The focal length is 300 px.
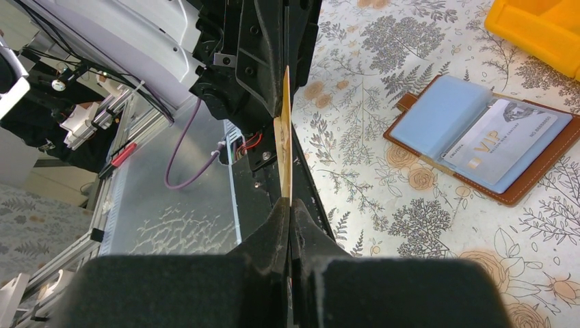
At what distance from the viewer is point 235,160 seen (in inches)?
20.54

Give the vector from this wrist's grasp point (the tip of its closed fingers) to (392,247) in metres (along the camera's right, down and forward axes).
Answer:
(0.100, 0.062, 0.146)

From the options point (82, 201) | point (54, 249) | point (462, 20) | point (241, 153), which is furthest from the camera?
point (82, 201)

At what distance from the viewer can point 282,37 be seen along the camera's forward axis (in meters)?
0.187

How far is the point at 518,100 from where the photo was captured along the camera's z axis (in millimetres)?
290

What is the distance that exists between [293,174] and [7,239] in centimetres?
201.8

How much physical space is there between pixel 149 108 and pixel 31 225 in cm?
149.4

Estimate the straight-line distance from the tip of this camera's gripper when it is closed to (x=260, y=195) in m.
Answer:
0.292

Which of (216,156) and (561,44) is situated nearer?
(561,44)

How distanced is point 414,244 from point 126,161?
2.573ft

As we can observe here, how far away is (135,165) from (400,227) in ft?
2.287

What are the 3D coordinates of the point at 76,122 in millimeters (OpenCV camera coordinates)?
(-870, -181, 1179)

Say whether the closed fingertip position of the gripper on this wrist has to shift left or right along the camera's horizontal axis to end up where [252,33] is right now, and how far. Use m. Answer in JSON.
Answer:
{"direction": "left", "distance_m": 0.029}

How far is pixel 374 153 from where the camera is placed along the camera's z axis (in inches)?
14.39

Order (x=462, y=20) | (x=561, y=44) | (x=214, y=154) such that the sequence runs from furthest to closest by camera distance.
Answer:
(x=214, y=154), (x=462, y=20), (x=561, y=44)

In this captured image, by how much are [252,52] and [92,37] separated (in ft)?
1.894

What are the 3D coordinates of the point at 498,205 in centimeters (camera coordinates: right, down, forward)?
(18.4, 3.4, 26.2)

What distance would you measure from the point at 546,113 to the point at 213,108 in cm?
40.0

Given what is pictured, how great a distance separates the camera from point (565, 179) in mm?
244

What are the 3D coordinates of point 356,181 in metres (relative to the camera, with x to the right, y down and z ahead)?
(0.077, 0.017, 0.360)

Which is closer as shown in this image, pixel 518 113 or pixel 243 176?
pixel 518 113

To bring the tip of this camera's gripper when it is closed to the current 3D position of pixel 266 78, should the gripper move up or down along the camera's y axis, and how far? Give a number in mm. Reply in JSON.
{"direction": "up", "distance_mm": 80}

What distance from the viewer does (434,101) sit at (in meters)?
0.335

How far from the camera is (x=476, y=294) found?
0.030m

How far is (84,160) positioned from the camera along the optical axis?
4.290 feet

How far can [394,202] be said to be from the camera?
31.8 cm

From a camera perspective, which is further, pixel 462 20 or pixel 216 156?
pixel 216 156
